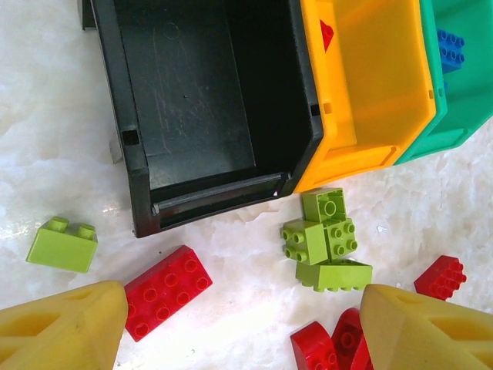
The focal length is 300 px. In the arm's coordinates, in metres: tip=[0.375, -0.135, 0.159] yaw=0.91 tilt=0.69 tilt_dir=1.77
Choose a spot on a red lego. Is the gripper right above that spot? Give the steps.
Red lego: pixel (170, 284)
Where the gripper would land: (149, 242)
Offset right in the picture ≈ 0.011 m
Offset up in the picture ≈ -0.027 m
Picture right, in the arm's axes = (cos(yaw), sin(yaw)) = (cos(0.91), sin(0.91)) = (0.614, 0.790)
Picture up, in the arm's axes = (-sin(yaw), cos(yaw)) = (-0.790, 0.614)
Move = offset right * picture right + offset up * picture up = 0.011 * (0.614, 0.790) + (-0.027) * (-0.790, 0.614) = (0.028, -0.008) m
Goal = tip + move = (0.375, -0.135) + (0.028, -0.008) = (0.403, -0.143) m
Distance to move = sqrt(0.028^2 + (-0.008)^2) = 0.029 m
Lined up (within 0.02 m)? 0.029 >= 0.02, so no
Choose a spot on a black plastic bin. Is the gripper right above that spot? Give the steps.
Black plastic bin: pixel (219, 130)
Where the gripper would land: (149, 242)
Offset right in the picture ≈ 0.052 m
Offset up in the picture ≈ 0.086 m
Picture right, in the arm's axes = (cos(yaw), sin(yaw)) = (cos(0.91), sin(0.91)) = (0.614, 0.790)
Picture up, in the arm's axes = (-sin(yaw), cos(yaw)) = (-0.790, 0.614)
Move = offset right * picture right + offset up * picture up = 0.052 * (0.614, 0.790) + 0.086 * (-0.790, 0.614) = (-0.036, 0.094) m
Goal = tip + move = (0.375, -0.135) + (-0.036, 0.094) = (0.339, -0.041) m
Distance to move = sqrt((-0.036)^2 + 0.094^2) = 0.101 m
Lined up (within 0.02 m)? 0.101 >= 0.02, so no
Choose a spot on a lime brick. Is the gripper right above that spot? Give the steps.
Lime brick: pixel (60, 248)
Where the gripper would land: (149, 242)
Offset right in the picture ≈ -0.055 m
Offset up in the picture ≈ 0.003 m
Picture right, in the arm's axes = (cos(yaw), sin(yaw)) = (cos(0.91), sin(0.91)) = (0.614, 0.790)
Picture up, in the arm's axes = (-sin(yaw), cos(yaw)) = (-0.790, 0.614)
Move = offset right * picture right + offset up * picture up = -0.055 * (0.614, 0.790) + 0.003 * (-0.790, 0.614) = (-0.036, -0.042) m
Goal = tip + move = (0.375, -0.135) + (-0.036, -0.042) = (0.339, -0.177) m
Distance to move = sqrt((-0.036)^2 + (-0.042)^2) = 0.055 m
Lined up (within 0.02 m)? 0.055 >= 0.02, so no
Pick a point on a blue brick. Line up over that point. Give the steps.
Blue brick: pixel (451, 44)
Where the gripper would land: (149, 242)
Offset right in the picture ≈ 0.273 m
Offset up in the picture ≈ 0.187 m
Picture right, in the arm's axes = (cos(yaw), sin(yaw)) = (cos(0.91), sin(0.91)) = (0.614, 0.790)
Picture up, in the arm's axes = (-sin(yaw), cos(yaw)) = (-0.790, 0.614)
Move = offset right * picture right + offset up * picture up = 0.273 * (0.614, 0.790) + 0.187 * (-0.790, 0.614) = (0.020, 0.330) m
Goal = tip + move = (0.375, -0.135) + (0.020, 0.330) = (0.395, 0.195) m
Distance to move = sqrt(0.020^2 + 0.330^2) = 0.331 m
Lined up before the move (within 0.02 m)? 0.331 >= 0.02, so no
